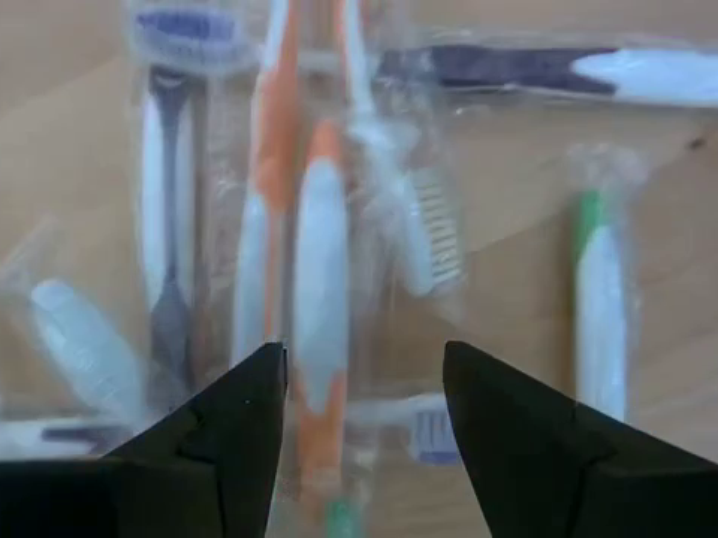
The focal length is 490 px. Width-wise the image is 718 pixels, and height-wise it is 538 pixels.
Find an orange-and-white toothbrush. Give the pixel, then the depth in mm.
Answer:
(320,284), 127 mm

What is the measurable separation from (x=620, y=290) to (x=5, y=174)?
172 millimetres

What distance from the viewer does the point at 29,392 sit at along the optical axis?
5.05 inches

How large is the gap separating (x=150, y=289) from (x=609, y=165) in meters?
0.129

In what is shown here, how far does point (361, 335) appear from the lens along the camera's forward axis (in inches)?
5.21

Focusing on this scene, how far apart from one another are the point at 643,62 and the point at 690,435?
0.328ft

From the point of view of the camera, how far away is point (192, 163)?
131 mm

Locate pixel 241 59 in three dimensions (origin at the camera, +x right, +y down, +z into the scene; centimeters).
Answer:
(-3.3, -5.8, 13.1)

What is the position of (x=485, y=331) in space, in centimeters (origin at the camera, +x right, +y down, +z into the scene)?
(3.3, 1.7, 13.3)

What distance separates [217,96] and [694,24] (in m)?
0.129

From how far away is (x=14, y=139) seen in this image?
5.08 inches

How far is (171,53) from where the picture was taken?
130 mm

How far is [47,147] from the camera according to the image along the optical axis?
0.129 metres

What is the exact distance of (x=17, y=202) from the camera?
0.129 meters

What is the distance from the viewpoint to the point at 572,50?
0.442 feet
